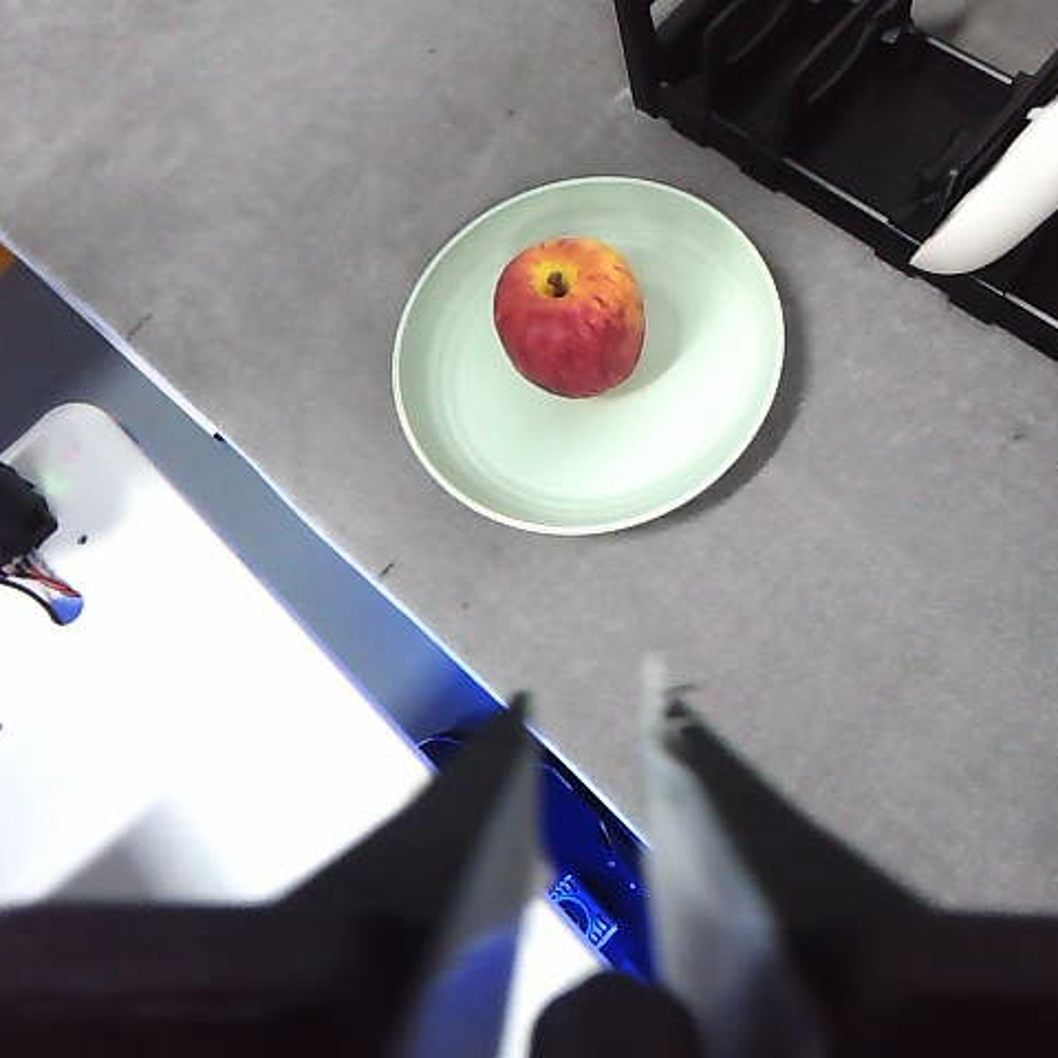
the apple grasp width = 7 centimetres.
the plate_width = 20 centimetres.
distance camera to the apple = 45 centimetres.
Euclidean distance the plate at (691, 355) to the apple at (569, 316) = 8 centimetres.
